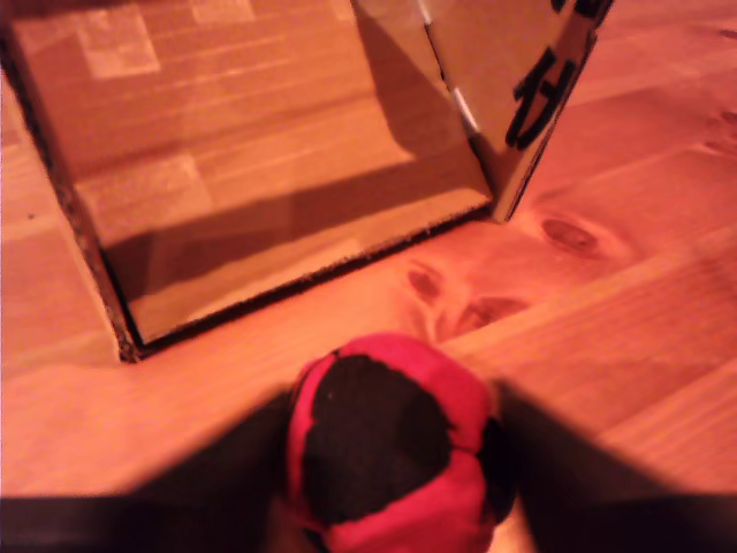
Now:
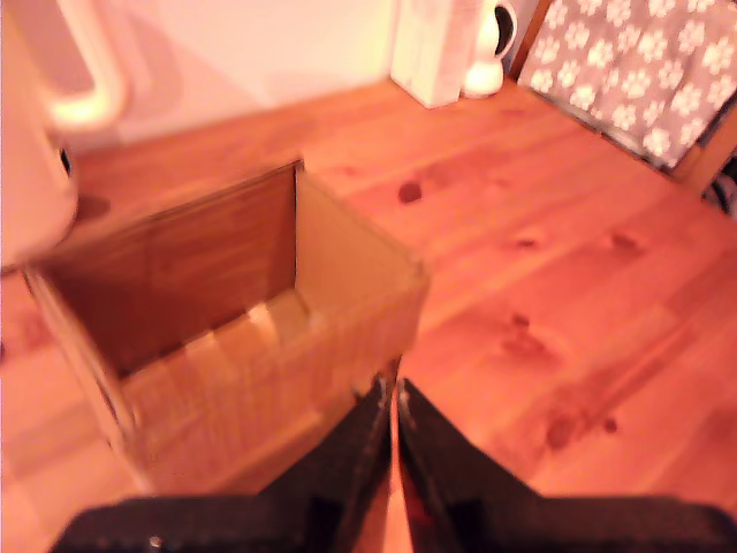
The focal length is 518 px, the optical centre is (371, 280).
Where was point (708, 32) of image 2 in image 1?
out of view
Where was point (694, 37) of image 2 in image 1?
out of view
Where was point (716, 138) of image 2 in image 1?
out of view
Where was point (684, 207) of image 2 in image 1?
out of view
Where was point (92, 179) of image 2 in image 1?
out of view
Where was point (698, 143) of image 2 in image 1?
out of view
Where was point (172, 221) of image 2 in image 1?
out of view
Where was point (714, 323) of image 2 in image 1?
out of view
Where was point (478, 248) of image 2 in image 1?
[659, 25]
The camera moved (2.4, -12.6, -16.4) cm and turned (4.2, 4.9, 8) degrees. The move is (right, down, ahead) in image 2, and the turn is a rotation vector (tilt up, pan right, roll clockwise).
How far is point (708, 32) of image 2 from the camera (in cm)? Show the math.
In image 1: out of view, so can't triangulate
Depth ≈ 60.1 cm
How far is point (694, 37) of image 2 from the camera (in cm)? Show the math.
In image 1: out of view, so can't triangulate
Depth ≈ 61.3 cm
